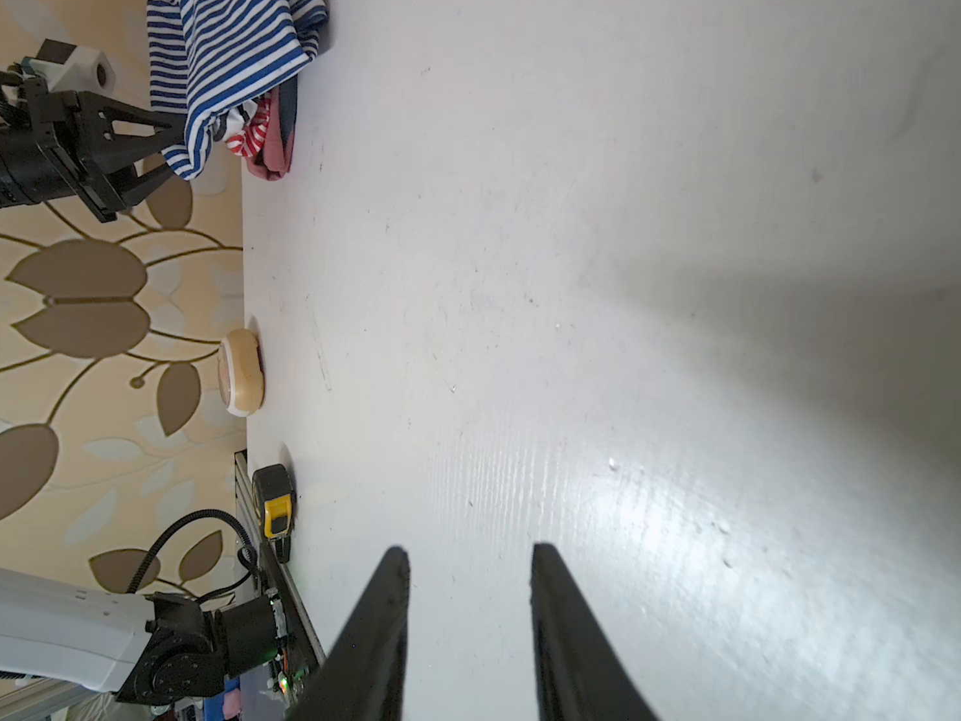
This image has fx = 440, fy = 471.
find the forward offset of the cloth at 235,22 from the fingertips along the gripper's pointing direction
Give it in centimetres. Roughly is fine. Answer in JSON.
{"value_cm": 33}
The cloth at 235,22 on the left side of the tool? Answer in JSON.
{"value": true}
